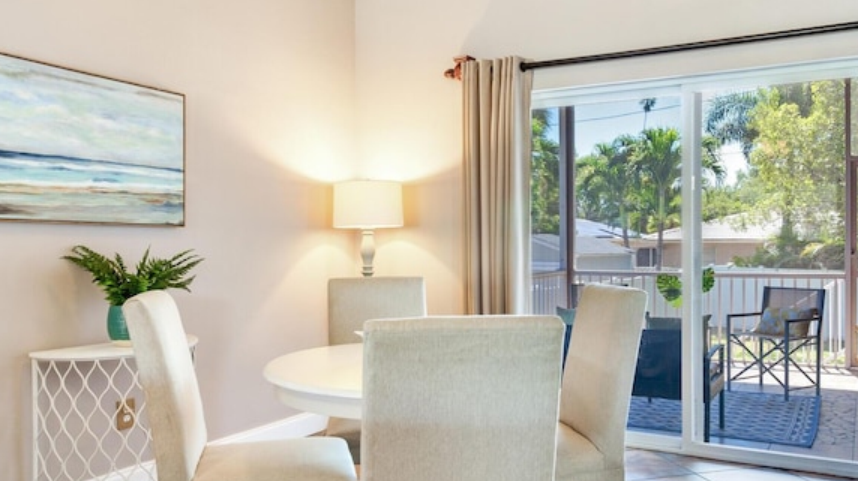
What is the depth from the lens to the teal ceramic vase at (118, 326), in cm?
270.7
